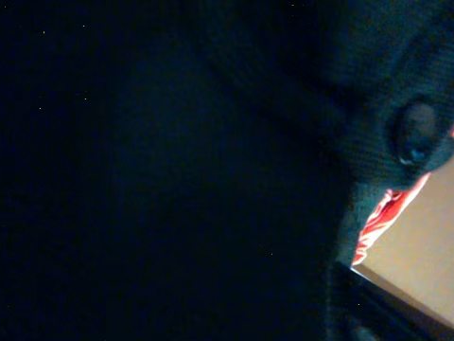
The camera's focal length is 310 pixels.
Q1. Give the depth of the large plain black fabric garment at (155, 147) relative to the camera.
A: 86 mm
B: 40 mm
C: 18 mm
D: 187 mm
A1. A

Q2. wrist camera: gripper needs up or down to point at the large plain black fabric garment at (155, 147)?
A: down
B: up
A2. B

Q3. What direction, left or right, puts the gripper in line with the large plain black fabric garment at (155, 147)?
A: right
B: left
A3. B

